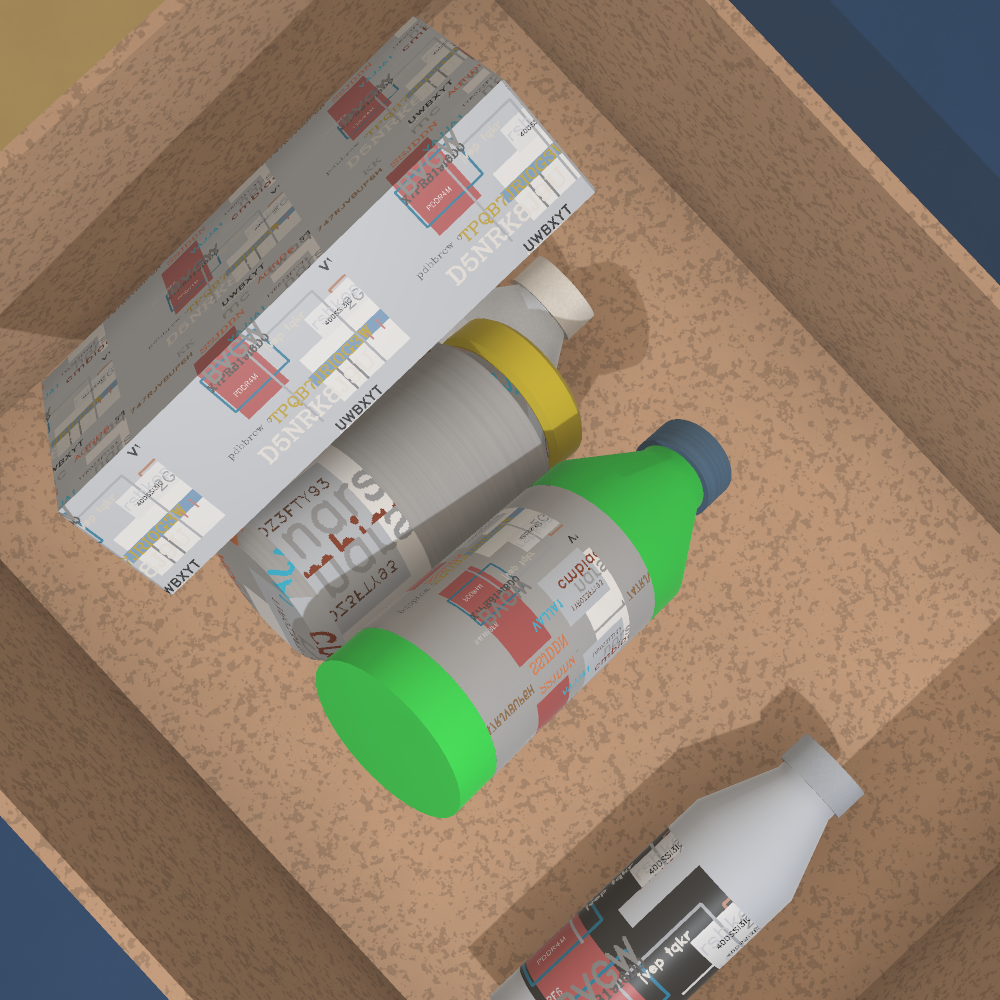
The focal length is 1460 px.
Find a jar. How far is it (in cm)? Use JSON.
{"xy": [404, 486], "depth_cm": 43.6}
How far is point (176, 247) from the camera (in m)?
0.56
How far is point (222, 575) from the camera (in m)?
0.57
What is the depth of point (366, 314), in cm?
40.5
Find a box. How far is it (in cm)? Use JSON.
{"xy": [301, 303], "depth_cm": 39.7}
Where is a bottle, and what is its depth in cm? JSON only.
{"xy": [694, 889], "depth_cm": 51.6}
